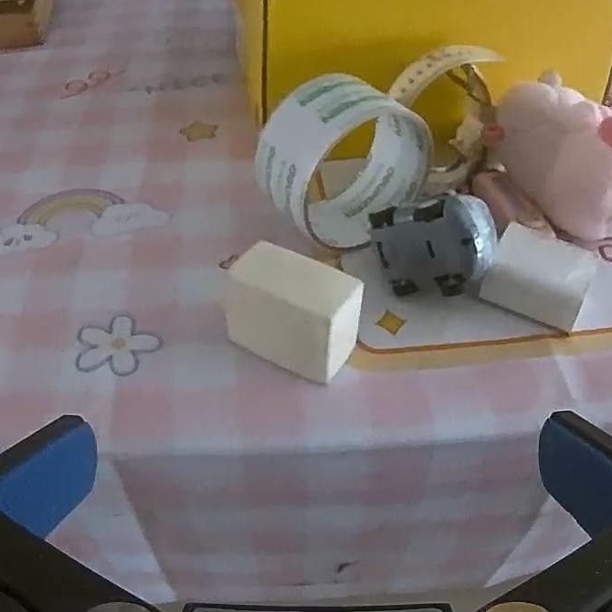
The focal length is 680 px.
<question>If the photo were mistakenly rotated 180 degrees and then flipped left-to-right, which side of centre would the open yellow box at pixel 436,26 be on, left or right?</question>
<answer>right</answer>
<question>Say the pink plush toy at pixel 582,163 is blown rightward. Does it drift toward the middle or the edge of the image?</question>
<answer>the edge</answer>
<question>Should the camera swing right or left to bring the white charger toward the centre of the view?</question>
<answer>right</answer>
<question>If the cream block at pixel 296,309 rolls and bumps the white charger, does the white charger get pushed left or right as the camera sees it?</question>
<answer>right</answer>
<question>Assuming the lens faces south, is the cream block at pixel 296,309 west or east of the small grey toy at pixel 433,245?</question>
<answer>east</answer>
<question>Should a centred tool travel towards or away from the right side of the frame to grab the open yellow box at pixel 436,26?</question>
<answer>towards</answer>
